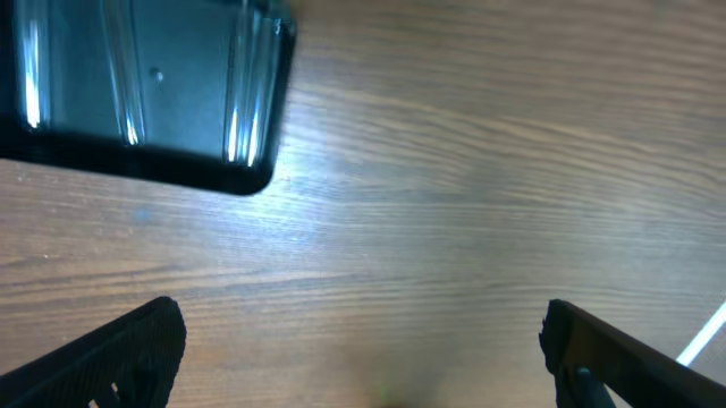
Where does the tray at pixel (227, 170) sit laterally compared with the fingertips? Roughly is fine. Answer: left by 11 cm
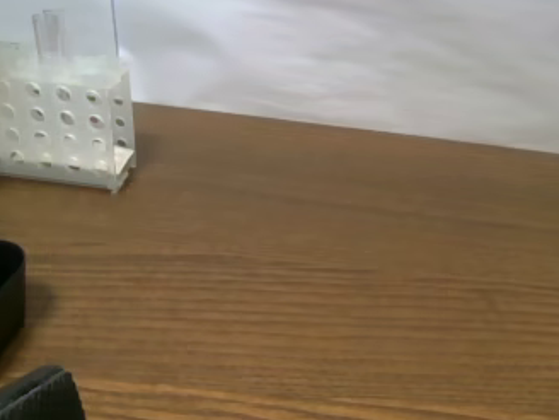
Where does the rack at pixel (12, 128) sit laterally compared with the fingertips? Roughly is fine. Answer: left by 26 cm
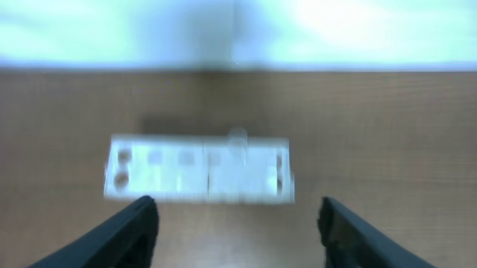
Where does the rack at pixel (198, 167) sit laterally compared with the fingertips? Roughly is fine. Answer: left by 4 cm
